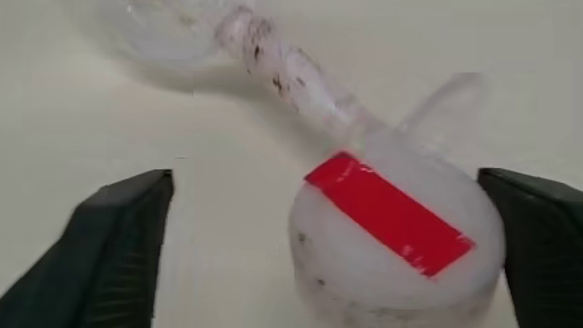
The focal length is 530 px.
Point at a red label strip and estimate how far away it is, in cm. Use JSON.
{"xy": [430, 243], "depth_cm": 8.2}
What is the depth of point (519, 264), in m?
0.084
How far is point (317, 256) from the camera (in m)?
0.086
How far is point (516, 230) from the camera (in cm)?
8.4
